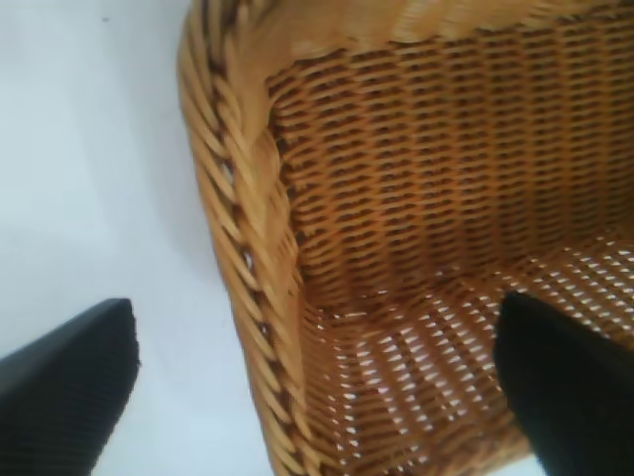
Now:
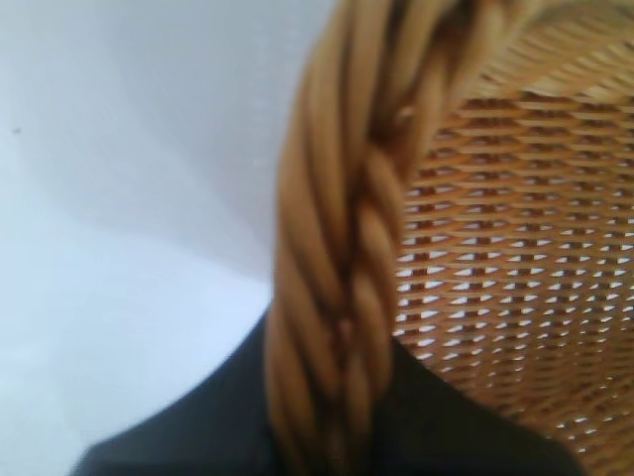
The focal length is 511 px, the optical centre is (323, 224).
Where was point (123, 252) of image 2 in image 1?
[180, 145]
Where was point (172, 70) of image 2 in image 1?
out of view
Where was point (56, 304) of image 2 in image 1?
[115, 188]
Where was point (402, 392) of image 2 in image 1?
on the gripper
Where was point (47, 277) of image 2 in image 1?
[110, 158]
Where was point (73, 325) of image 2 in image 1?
[126, 212]
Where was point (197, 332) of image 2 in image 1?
hidden
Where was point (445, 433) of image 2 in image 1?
on the gripper
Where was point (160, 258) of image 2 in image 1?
hidden
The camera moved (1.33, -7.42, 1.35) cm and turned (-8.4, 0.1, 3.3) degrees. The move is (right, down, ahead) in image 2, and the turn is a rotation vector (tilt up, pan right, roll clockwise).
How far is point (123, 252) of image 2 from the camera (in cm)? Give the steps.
Same point in image 1: (180, 145)
Lens distortion: small
Without the rotation = (180, 145) rotated by (8.4, -0.1, -3.3) degrees = (168, 75)
Disparity in y = 75 - 252 = -177 px
Pixels from centre = 75 - 224 = -149 px
Depth = (focal length * move down - pixels from centre * move ahead) / disparity = (511 * (-7.42) - (-149) * 1.35) / (-177) = (-3791.62 - (-201.15)) / (-177) = -3590.47 / (-177) = 20.3 cm
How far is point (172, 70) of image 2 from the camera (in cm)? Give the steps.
Same point in image 1: out of view, so can't triangulate
Depth by eye ≈ 18.3 cm
